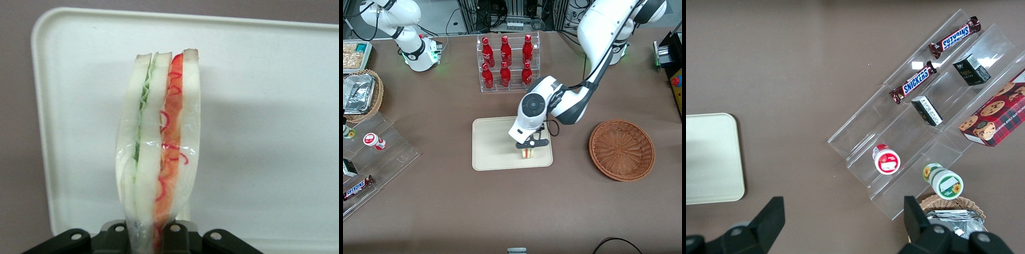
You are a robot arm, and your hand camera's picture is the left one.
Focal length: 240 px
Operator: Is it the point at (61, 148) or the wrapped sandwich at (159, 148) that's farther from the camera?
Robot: The point at (61, 148)
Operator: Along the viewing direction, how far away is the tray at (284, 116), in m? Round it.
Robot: 0.25 metres
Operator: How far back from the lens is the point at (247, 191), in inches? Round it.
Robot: 11 inches
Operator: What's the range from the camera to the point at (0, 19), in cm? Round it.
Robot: 23 centimetres
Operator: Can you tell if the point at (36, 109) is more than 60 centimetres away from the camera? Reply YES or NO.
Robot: NO
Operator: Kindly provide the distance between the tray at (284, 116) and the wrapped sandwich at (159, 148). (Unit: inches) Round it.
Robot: 7 inches
